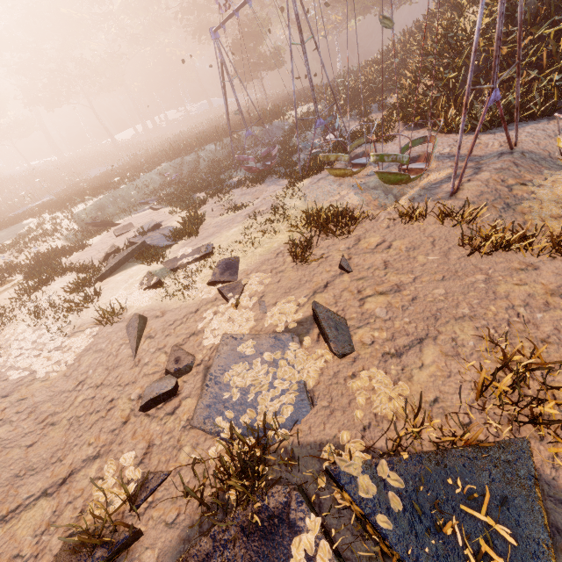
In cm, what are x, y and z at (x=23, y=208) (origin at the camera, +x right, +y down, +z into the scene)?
(-2800, -787, 3053)

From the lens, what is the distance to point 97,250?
12477 millimetres

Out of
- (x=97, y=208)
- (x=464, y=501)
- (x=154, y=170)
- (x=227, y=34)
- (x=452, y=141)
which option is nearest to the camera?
(x=464, y=501)

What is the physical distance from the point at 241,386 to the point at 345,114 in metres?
19.1

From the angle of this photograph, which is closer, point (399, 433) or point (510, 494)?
point (510, 494)

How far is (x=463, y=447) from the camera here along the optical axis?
8.42 ft

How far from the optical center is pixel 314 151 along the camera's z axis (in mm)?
12953

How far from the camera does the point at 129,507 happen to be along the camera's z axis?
337cm

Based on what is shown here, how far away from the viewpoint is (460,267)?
15.8 feet

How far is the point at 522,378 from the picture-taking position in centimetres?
290

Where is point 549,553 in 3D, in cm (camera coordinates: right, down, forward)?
(199, 202, 208)

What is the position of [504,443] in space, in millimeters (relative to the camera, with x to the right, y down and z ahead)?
(2088, 1522, 2625)

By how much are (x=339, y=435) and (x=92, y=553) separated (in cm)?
287

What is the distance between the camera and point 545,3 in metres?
8.55

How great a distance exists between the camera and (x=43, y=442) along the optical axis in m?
4.53

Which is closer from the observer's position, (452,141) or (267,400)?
(267,400)

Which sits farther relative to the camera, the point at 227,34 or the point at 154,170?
the point at 227,34

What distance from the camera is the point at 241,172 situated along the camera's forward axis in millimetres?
15883

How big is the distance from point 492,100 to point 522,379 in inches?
256

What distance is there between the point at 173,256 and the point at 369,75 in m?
21.6

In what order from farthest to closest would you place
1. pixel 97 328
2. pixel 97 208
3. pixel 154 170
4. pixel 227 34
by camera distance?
pixel 227 34, pixel 154 170, pixel 97 208, pixel 97 328

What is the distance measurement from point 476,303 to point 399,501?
3009mm

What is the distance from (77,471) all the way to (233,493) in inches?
99.8
